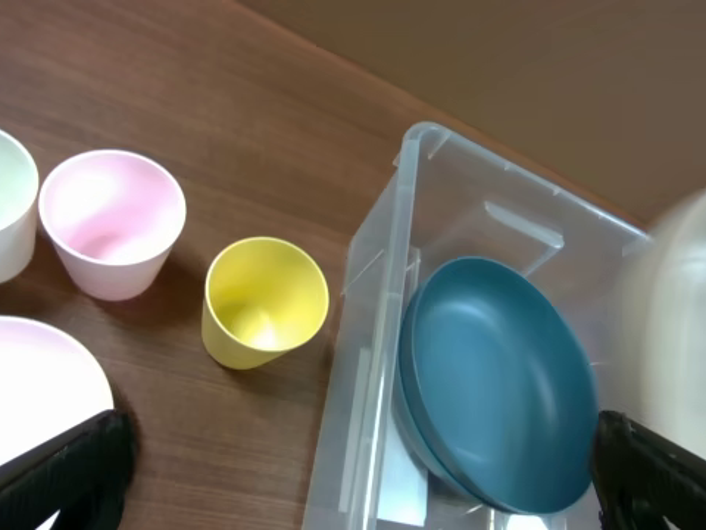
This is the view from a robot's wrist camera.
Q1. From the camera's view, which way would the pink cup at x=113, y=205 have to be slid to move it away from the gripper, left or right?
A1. Left.

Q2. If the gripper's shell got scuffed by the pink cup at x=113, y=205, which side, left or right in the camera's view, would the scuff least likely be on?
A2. Right.

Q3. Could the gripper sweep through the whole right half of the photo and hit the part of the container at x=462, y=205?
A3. Yes.

